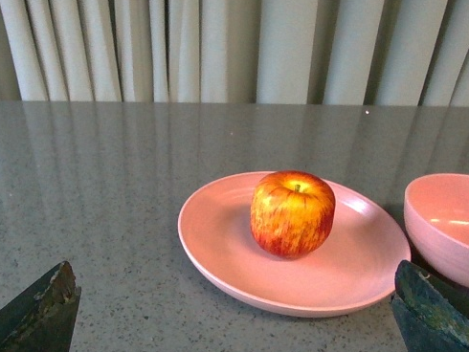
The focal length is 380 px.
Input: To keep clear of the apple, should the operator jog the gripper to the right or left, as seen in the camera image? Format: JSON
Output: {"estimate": "left"}
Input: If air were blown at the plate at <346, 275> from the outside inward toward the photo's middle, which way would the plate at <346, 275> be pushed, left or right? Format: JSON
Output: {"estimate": "left"}
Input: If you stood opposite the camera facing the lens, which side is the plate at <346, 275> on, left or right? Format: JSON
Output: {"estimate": "left"}
